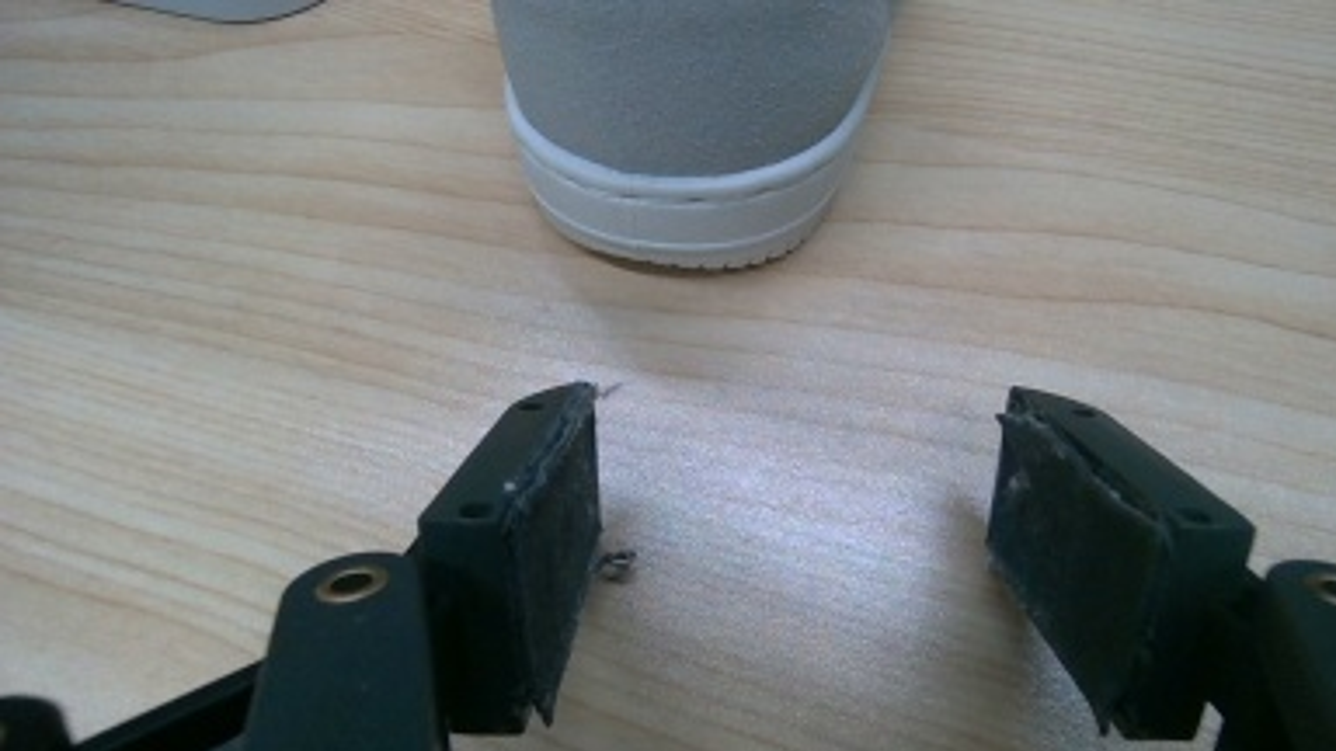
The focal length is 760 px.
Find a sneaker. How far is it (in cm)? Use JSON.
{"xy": [690, 102], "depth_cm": 10.0}
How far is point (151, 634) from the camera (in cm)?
10.0
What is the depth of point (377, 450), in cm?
11.3
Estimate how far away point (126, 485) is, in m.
0.110
